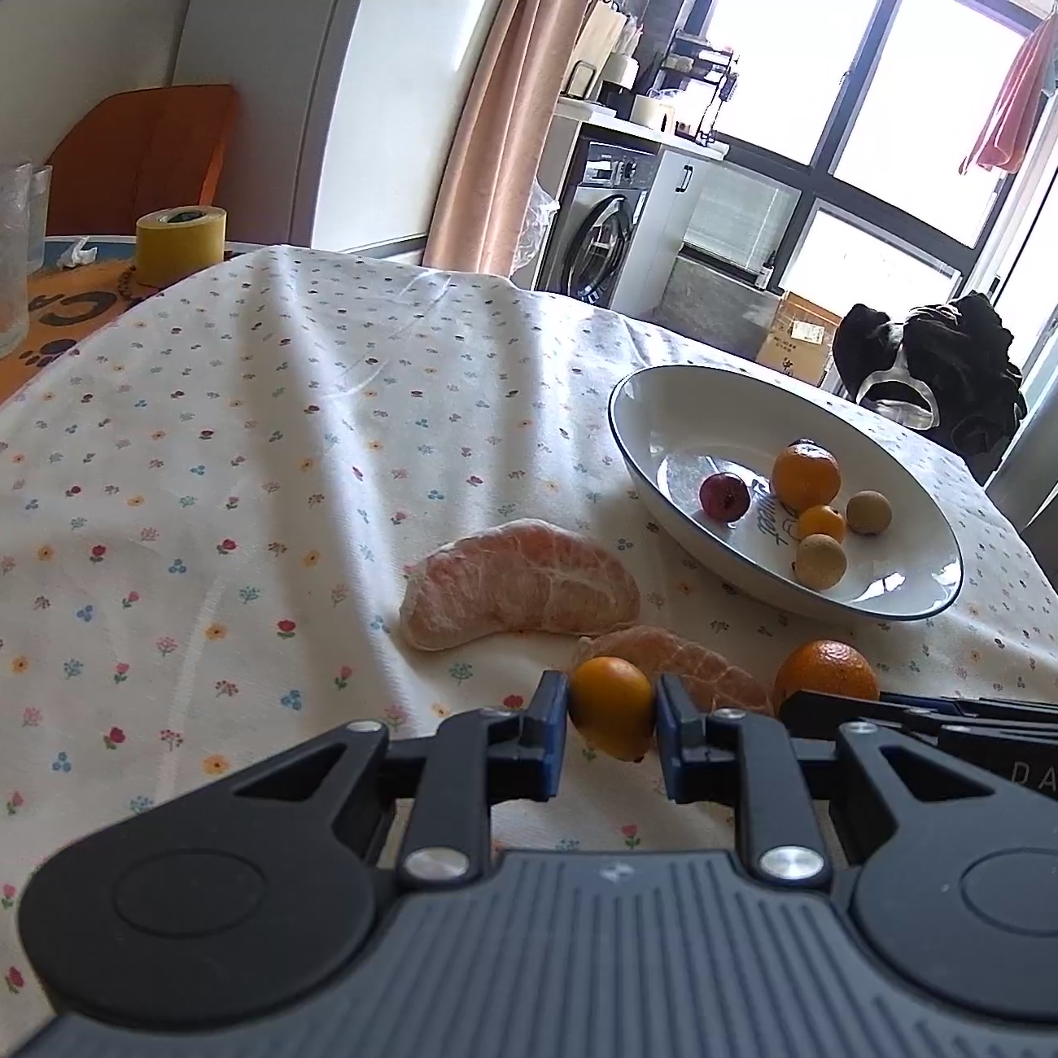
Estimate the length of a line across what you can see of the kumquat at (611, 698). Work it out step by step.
Actual size ≈ 2.2 cm
Opposite edges: (609, 755), (613, 657)
Apparent size = sqrt((613 - 609)^2 + (755 - 657)^2) = 98 px
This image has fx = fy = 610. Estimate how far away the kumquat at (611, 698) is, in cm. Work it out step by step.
Distance from the camera = focal length * actual size / apparent size = 610 * 2.2 / 98 = 13.7 cm
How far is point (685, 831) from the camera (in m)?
0.174
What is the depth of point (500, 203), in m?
1.131
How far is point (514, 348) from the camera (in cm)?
38.2
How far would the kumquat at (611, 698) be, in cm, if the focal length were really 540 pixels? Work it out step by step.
Distance from the camera = focal length * actual size / apparent size = 540 * 2.2 / 98 = 12.1 cm
